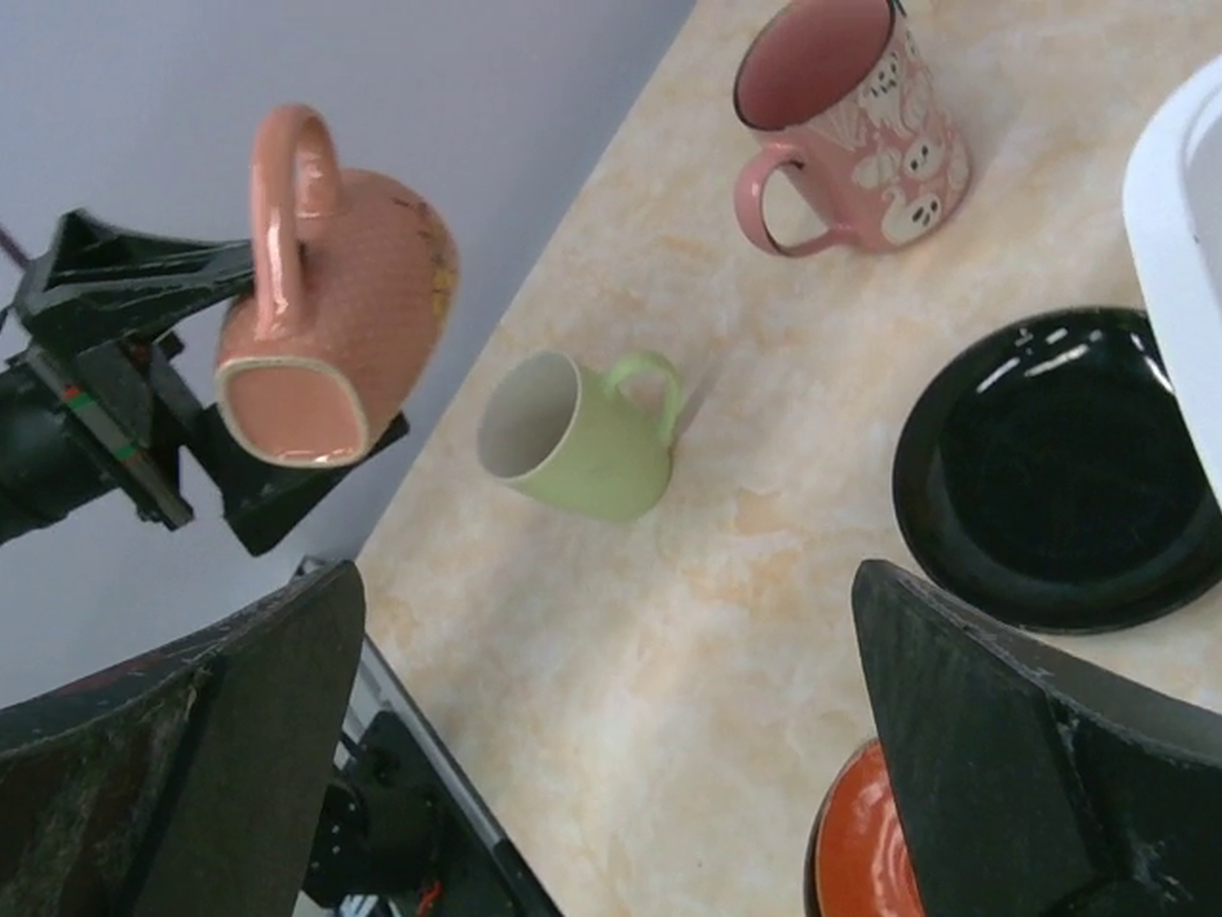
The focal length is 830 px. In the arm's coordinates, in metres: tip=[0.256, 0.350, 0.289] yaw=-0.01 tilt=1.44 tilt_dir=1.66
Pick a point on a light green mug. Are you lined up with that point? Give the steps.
Light green mug: pixel (571, 444)
Going straight down, the gripper lands at: (1016, 786)
Gap right in the picture ≈ -0.159 m
Gap up in the picture ≈ 0.174 m
Picture right, in the arm's axes = (cos(yaw), sin(yaw)) = (cos(-0.01), sin(-0.01)) = (1.000, -0.010)
Picture up, in the arm's axes = (-sin(yaw), cos(yaw)) = (0.010, 1.000)
Move = gap right * picture right + gap up * picture up = -0.159 * (1.000, -0.010) + 0.174 * (0.010, 1.000) = (-0.157, 0.176) m
Target = tip + move = (0.256, 0.350) + (-0.157, 0.176) = (0.099, 0.526) m
Length of the move = sqrt((-0.157)^2 + 0.176^2) = 0.236 m
Lined up (within 0.02 m)? 0.236 >= 0.02, so no
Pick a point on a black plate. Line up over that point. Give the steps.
Black plate: pixel (1054, 501)
Going straight down, the gripper lands at: (1016, 786)
Gap right in the picture ≈ 0.046 m
Gap up in the picture ≈ 0.111 m
Picture right, in the arm's axes = (cos(yaw), sin(yaw)) = (cos(-0.01), sin(-0.01)) = (1.000, -0.010)
Picture up, in the arm's axes = (-sin(yaw), cos(yaw)) = (0.010, 1.000)
Move = gap right * picture right + gap up * picture up = 0.046 * (1.000, -0.010) + 0.111 * (0.010, 1.000) = (0.047, 0.111) m
Target = tip + move = (0.256, 0.350) + (0.047, 0.111) = (0.303, 0.461) m
Length of the move = sqrt(0.047^2 + 0.111^2) = 0.121 m
Lined up before the move (within 0.02 m)? 0.121 >= 0.02, so no
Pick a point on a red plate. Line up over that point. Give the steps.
Red plate: pixel (863, 860)
Going straight down, the gripper lands at: (1016, 786)
Gap right in the picture ≈ -0.062 m
Gap up in the picture ≈ -0.026 m
Picture right, in the arm's axes = (cos(yaw), sin(yaw)) = (cos(-0.01), sin(-0.01)) = (1.000, -0.010)
Picture up, in the arm's axes = (-sin(yaw), cos(yaw)) = (0.010, 1.000)
Move = gap right * picture right + gap up * picture up = -0.062 * (1.000, -0.010) + (-0.026) * (0.010, 1.000) = (-0.062, -0.025) m
Target = tip + move = (0.256, 0.350) + (-0.062, -0.025) = (0.194, 0.325) m
Length of the move = sqrt((-0.062)^2 + (-0.025)^2) = 0.067 m
Lined up before the move (within 0.02 m)? 0.067 >= 0.02, so no
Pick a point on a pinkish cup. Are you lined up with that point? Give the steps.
Pinkish cup: pixel (835, 104)
Going straight down, the gripper lands at: (1016, 786)
Gap right in the picture ≈ 0.020 m (measured in the arm's xy plane; from this camera angle, the point appears left of the landing spot)
Gap up in the picture ≈ 0.275 m
Picture right, in the arm's axes = (cos(yaw), sin(yaw)) = (cos(-0.01), sin(-0.01)) = (1.000, -0.010)
Picture up, in the arm's axes = (-sin(yaw), cos(yaw)) = (0.010, 1.000)
Move = gap right * picture right + gap up * picture up = 0.020 * (1.000, -0.010) + 0.275 * (0.010, 1.000) = (0.023, 0.275) m
Target = tip + move = (0.256, 0.350) + (0.023, 0.275) = (0.279, 0.625) m
Length of the move = sqrt(0.023^2 + 0.275^2) = 0.276 m
Lined up (within 0.02 m)? 0.276 >= 0.02, so no
